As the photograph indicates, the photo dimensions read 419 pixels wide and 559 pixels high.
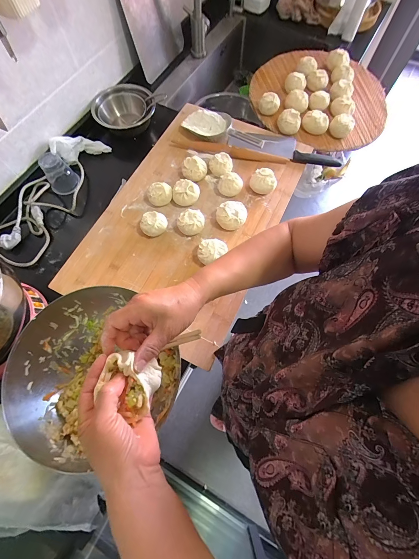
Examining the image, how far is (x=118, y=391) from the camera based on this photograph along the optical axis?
0.260 metres

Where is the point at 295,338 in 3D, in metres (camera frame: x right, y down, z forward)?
(0.092, 0.063, 0.272)

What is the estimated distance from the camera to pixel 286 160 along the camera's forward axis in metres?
0.671

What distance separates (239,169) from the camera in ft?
2.265

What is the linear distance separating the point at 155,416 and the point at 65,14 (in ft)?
2.774

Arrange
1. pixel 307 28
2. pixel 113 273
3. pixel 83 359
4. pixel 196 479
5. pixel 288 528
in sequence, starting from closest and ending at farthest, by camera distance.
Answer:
pixel 288 528
pixel 83 359
pixel 113 273
pixel 307 28
pixel 196 479

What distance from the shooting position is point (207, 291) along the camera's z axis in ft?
1.052

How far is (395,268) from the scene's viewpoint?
0.200 meters

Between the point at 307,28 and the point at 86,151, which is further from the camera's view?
the point at 307,28

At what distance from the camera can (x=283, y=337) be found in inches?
11.30

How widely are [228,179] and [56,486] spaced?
25.13 inches

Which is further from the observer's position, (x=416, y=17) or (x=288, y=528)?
(x=416, y=17)

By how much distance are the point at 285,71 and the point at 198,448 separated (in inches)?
55.72

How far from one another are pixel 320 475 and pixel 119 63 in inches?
39.00

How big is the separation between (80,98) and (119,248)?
16.81 inches

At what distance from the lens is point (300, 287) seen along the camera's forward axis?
30.1 cm

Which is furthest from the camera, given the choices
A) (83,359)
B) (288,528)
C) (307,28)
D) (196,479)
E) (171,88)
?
(196,479)

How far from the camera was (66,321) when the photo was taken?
0.488 metres

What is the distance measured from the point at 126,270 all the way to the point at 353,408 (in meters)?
0.507

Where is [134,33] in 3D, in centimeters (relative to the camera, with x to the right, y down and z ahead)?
(-20.0, -65.9, 68.6)

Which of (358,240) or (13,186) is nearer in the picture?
(358,240)

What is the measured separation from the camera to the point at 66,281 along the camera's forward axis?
0.564m

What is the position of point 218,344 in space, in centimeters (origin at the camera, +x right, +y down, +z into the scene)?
(1.9, 13.4, 52.7)
